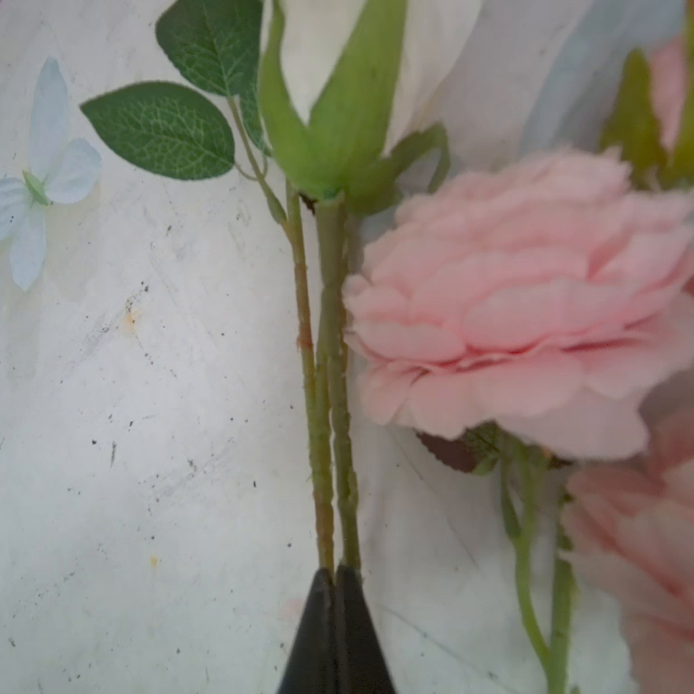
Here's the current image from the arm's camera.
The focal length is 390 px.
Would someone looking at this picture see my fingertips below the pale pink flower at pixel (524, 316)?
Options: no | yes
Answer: yes
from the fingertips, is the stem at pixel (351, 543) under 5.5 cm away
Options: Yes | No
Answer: Yes
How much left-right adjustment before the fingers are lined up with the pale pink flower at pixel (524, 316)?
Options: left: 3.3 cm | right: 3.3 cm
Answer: right: 3.3 cm
